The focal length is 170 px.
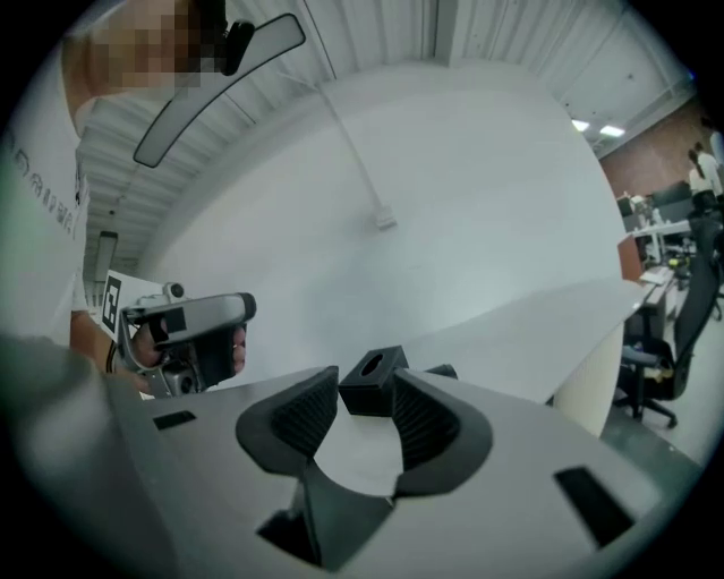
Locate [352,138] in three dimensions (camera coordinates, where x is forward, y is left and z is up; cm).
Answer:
(77.0, 5.2, 84.0)

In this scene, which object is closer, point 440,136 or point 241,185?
point 440,136

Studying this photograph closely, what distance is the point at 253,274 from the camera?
2.991ft

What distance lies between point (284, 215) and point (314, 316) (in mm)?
575

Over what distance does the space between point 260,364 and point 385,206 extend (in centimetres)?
114.9

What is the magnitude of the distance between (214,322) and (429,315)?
30.43 inches

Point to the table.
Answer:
(533,330)

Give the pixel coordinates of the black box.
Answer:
[373,366]

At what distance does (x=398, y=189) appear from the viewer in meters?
0.747

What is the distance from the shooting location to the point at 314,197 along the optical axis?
822 mm

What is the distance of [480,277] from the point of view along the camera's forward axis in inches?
27.58

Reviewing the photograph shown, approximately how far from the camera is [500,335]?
0.474 metres

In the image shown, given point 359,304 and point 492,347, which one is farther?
point 359,304

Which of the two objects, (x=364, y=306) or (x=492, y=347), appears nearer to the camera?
(x=492, y=347)

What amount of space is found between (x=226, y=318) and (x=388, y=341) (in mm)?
744

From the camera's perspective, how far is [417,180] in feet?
2.391

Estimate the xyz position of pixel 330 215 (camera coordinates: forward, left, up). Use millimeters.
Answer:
(811, 159, 369)

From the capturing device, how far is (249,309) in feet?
0.437

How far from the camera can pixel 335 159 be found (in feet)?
2.598
